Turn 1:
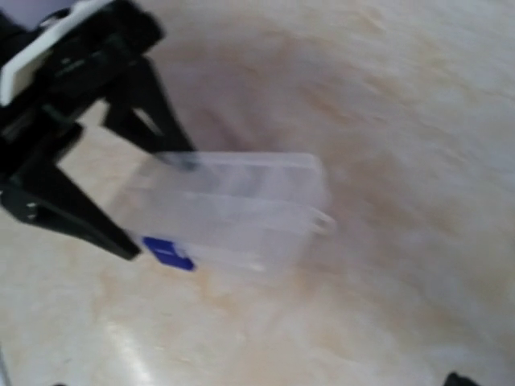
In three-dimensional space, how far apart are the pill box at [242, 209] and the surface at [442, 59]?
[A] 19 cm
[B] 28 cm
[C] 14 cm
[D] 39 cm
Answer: B
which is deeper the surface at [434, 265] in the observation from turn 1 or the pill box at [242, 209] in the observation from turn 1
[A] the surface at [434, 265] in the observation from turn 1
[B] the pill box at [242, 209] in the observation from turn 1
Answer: A
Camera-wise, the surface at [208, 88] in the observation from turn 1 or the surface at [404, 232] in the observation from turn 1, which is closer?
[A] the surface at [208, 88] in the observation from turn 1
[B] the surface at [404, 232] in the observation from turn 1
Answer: B
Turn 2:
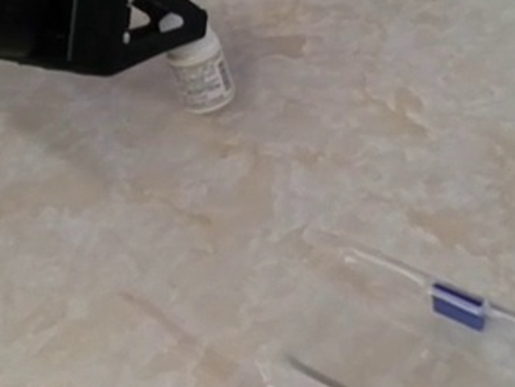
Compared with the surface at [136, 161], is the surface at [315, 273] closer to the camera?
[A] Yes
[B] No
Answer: A
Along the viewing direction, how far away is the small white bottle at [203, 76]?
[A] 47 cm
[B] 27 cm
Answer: A
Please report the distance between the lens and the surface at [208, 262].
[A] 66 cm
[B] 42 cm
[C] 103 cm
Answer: B
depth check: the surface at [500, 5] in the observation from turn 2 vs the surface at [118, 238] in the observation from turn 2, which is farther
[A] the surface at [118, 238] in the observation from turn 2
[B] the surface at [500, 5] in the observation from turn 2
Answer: B
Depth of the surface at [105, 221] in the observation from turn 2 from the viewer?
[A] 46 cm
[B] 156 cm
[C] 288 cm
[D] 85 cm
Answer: A
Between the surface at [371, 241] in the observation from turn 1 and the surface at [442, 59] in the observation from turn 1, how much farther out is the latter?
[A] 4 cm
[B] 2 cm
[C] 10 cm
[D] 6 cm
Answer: D
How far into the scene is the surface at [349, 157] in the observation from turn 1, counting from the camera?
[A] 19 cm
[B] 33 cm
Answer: B
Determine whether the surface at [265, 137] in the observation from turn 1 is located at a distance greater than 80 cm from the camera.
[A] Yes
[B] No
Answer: B
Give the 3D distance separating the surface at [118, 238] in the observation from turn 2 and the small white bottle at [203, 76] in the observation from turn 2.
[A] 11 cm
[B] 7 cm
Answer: A
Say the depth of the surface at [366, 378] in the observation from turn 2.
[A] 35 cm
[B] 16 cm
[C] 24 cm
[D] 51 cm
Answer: A
